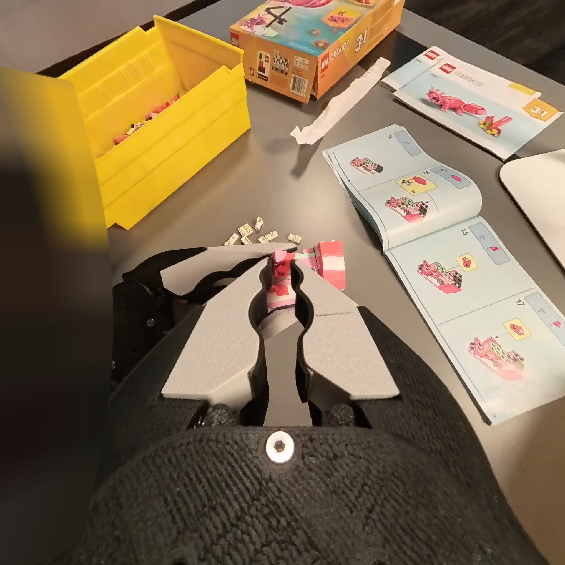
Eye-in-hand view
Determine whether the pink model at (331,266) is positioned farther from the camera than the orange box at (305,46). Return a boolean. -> false
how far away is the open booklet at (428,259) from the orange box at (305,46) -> 37.3 centimetres
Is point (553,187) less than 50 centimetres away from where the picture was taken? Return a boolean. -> true
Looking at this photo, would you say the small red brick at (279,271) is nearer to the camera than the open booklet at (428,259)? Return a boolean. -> true
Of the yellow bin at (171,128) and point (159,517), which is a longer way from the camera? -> the yellow bin at (171,128)
